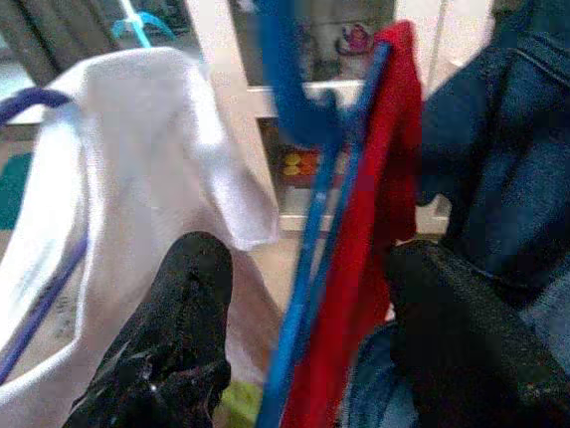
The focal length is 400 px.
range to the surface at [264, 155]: 33.1 in
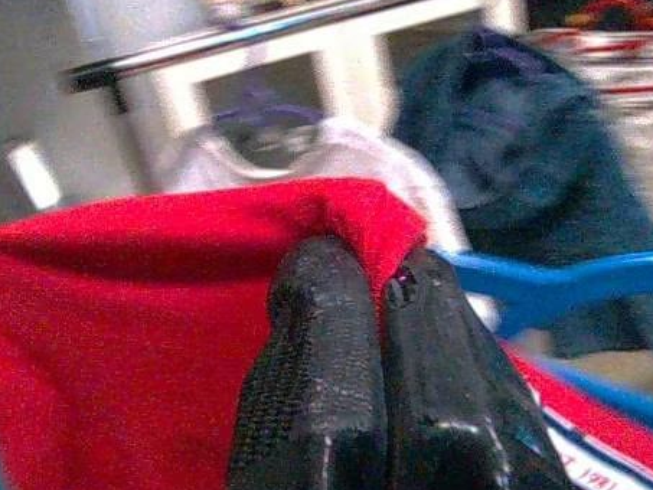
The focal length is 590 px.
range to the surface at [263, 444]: 2.4 in
